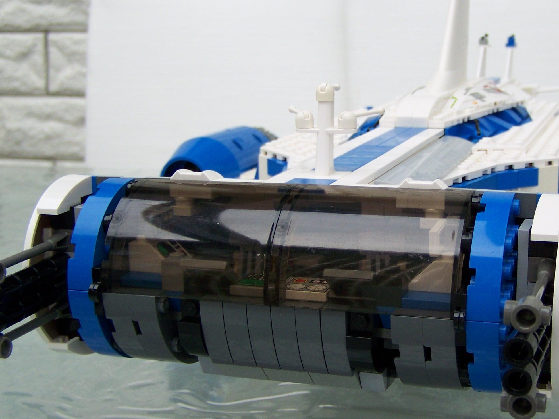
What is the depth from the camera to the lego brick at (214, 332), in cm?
30.4
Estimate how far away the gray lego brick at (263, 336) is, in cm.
30.6
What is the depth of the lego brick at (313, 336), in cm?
30.1
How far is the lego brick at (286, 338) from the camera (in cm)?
30.3
